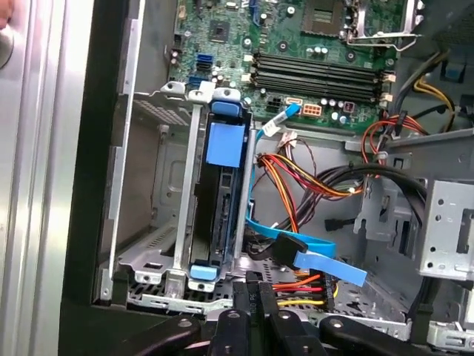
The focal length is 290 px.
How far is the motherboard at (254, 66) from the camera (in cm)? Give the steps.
Real span ≈ 24.8 cm
Edges: (169, 66), (393, 66)
Apparent span = 393 − 169 = 224 px
Distance = focal length × real span / apparent span = 290 × 24.8 / 224 = 32.1 cm
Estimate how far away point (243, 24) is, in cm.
32.2
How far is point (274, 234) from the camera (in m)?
0.235
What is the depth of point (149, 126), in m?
0.295
